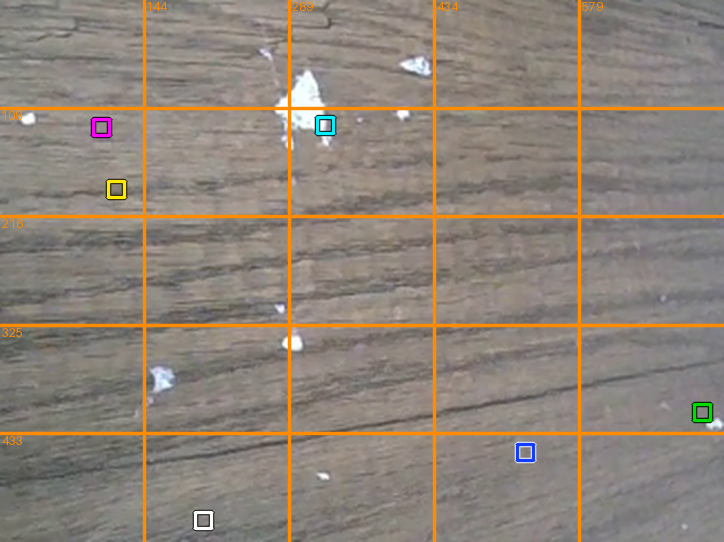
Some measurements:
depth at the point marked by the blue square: 9.0 inches
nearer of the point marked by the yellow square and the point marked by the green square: The point marked by the yellow square
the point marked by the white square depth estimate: 6.7 inches
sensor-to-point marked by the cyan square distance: 8.6 inches
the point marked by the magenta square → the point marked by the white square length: 3.3 inches
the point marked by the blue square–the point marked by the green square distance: 3.3 inches
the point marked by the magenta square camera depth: 7.1 inches
